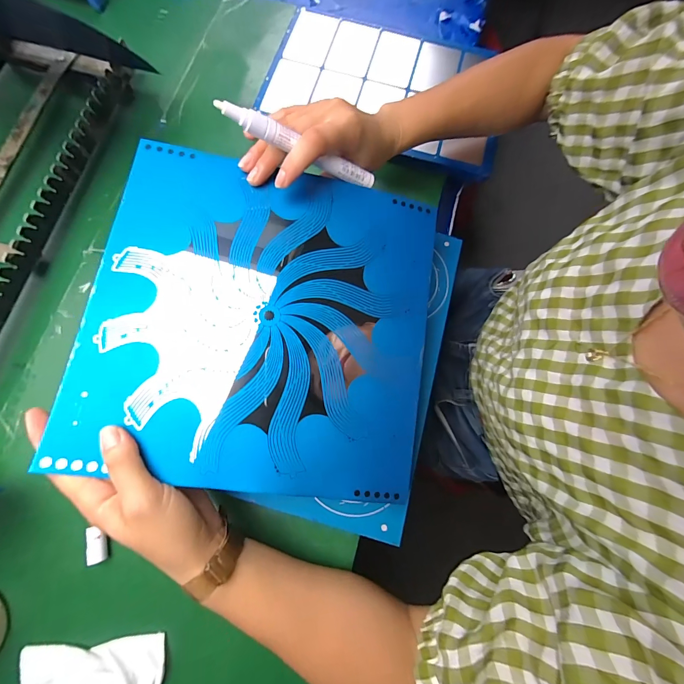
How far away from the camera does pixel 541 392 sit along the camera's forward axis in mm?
242

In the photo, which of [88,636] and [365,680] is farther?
[88,636]

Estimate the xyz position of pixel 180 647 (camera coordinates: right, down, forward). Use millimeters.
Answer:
(-141, 266, 285)

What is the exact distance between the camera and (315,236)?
27.2 centimetres

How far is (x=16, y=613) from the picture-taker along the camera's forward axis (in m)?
0.290

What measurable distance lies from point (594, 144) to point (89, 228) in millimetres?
515

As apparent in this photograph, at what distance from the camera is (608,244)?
9.22 inches

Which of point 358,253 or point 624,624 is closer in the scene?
point 624,624

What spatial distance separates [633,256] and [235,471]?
0.307m

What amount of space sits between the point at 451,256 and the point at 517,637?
0.311m

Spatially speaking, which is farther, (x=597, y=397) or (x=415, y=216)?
(x=415, y=216)

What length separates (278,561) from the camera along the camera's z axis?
0.258m

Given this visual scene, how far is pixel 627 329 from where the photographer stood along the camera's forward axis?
0.205 m

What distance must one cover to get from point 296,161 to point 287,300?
103mm

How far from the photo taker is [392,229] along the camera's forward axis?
28.7 cm

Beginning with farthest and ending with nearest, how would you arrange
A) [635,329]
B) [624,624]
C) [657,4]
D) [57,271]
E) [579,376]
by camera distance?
[57,271], [657,4], [579,376], [635,329], [624,624]

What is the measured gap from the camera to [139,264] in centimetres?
24.8

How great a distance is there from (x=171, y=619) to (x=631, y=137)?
0.562m

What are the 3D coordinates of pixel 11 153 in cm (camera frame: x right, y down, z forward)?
(-37.5, -21.4, 37.1)

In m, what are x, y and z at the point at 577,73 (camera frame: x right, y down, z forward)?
(0.195, -0.223, 0.271)

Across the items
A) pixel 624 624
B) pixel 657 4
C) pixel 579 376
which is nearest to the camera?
pixel 624 624

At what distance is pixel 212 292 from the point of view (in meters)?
0.252

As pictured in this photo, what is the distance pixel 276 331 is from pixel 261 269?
0.169ft
